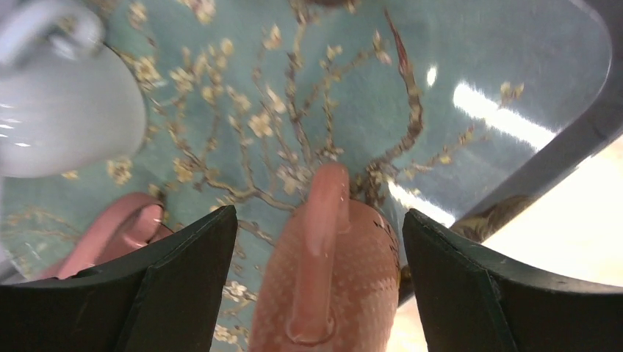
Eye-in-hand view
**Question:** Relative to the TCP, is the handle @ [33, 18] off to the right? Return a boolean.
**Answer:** false

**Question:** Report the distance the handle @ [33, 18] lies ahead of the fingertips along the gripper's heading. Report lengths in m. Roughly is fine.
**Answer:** about 0.08m

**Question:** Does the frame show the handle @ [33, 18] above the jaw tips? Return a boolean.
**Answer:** true

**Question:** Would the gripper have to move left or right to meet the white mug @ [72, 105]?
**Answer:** left

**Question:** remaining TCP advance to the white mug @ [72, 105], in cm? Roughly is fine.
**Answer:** about 6cm

